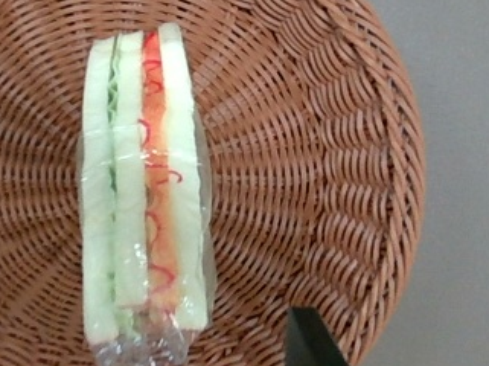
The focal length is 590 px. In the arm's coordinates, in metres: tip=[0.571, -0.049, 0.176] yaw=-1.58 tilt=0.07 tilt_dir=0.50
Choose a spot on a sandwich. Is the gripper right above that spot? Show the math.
Sandwich: at (142, 195)
Where the gripper would land: (132, 249)
Offset right in the image: about 0.003 m
Offset up in the image: about 0.019 m
Image right, in the arm's axes = (cos(yaw), sin(yaw)) = (cos(-1.58), sin(-1.58)) = (-0.009, -1.000)
Image up, in the arm's axes = (-sin(yaw), cos(yaw)) = (1.000, -0.009)
Move = offset right * image right + offset up * image up = 0.003 * (-0.009, -1.000) + 0.019 * (1.000, -0.009) = (0.019, -0.003) m
Target = tip + move = (0.571, -0.049) + (0.019, -0.003) = (0.590, -0.052) m
Length of the move = sqrt(0.019^2 + (-0.003)^2) = 0.019 m
Lined up (within 0.02 m)? 0.019 < 0.02, so yes
